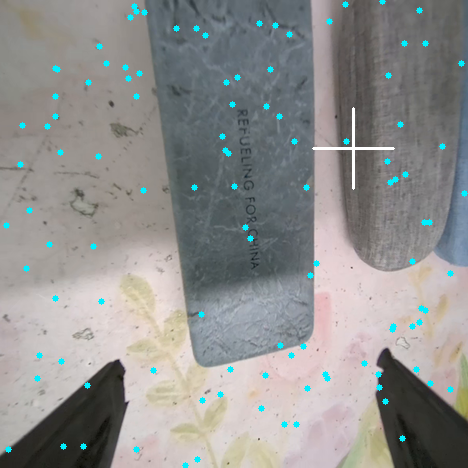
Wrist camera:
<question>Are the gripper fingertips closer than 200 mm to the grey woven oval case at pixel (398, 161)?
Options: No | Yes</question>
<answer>Yes</answer>
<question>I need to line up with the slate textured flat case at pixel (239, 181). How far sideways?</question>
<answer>6 mm left</answer>
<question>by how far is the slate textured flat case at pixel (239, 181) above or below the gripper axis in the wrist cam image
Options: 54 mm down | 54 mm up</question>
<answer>54 mm up</answer>
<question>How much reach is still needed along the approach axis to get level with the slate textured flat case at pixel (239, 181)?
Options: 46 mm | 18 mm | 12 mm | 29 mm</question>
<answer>46 mm</answer>
